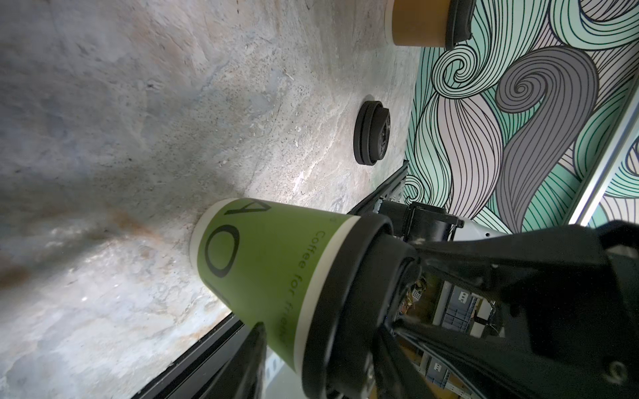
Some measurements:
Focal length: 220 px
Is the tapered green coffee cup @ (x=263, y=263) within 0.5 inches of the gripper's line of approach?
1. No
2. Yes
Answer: 1.
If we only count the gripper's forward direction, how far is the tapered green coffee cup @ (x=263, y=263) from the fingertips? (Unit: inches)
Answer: 0.9 inches
